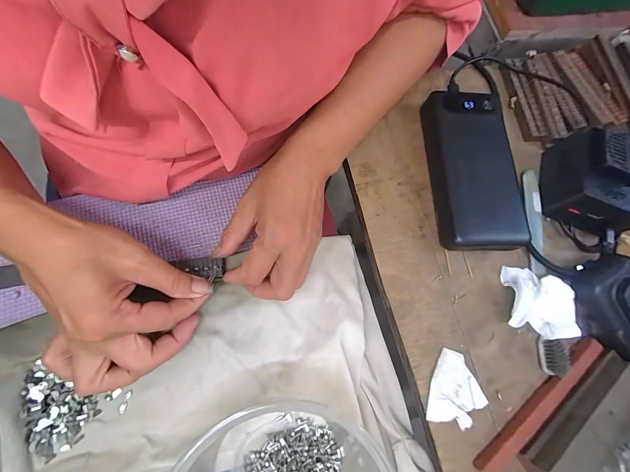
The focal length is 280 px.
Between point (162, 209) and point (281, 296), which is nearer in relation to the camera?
point (281, 296)

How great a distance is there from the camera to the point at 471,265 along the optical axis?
0.833ft

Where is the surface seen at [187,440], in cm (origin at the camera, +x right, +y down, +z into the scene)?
(-9.8, 15.7, 21.6)

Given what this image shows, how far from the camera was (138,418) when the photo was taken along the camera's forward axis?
0.213 metres

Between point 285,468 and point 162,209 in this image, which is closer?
point 285,468

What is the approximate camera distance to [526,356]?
0.238m

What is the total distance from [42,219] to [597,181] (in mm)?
415

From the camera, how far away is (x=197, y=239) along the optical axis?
26.0 cm

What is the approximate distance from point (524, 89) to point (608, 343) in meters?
0.260

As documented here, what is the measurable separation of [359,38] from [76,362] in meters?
0.288

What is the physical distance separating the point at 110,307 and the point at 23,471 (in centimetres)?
14.0

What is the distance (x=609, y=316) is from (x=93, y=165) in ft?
1.466

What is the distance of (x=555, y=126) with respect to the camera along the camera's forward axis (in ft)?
0.956

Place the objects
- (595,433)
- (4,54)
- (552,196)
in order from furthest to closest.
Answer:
(552,196) → (595,433) → (4,54)

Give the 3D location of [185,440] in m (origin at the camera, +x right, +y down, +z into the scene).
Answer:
(-0.100, 0.157, 0.216)

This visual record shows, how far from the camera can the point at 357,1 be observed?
161 millimetres

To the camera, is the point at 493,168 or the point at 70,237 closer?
the point at 70,237

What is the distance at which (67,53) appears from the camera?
0.486 feet

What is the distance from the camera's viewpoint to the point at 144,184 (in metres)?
0.235

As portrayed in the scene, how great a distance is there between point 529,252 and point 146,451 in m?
0.357

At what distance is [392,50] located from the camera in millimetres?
233

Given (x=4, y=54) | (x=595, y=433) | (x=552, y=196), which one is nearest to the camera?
(x=4, y=54)

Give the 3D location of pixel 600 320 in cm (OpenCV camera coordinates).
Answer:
(23.8, 7.0, 23.4)
